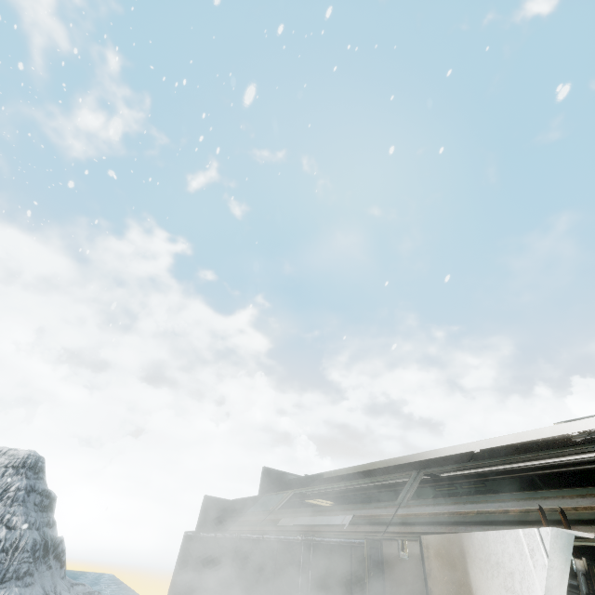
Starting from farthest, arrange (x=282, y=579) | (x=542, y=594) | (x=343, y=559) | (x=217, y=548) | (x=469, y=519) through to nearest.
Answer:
(x=217, y=548) → (x=282, y=579) → (x=343, y=559) → (x=469, y=519) → (x=542, y=594)

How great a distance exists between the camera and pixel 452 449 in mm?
6223

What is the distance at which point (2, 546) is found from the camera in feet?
27.9

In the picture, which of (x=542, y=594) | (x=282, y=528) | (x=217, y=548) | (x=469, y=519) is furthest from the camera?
(x=217, y=548)

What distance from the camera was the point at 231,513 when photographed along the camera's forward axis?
801 cm

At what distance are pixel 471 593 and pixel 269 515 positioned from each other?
518 centimetres

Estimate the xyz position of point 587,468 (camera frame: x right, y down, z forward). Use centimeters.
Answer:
(355, 209, 365)

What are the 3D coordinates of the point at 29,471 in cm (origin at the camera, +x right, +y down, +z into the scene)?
(-977, 635, 1084)

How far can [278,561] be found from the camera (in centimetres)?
459

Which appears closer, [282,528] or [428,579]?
[428,579]

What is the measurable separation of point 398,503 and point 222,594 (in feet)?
13.3

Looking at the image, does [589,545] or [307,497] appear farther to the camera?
[307,497]

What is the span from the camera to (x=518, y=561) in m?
1.93

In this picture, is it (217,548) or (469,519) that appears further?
(217,548)

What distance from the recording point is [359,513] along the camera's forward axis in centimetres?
441

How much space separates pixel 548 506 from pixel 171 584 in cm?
904

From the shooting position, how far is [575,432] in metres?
4.55

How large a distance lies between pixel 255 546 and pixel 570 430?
5627 millimetres

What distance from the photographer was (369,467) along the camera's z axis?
308 inches

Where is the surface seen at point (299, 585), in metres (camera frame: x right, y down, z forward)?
(0.03, 3.91, 4.04)

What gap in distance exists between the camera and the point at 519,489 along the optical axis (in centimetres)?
656

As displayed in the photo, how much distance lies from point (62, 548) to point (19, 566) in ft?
6.09

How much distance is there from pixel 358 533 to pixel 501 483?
15.9 ft
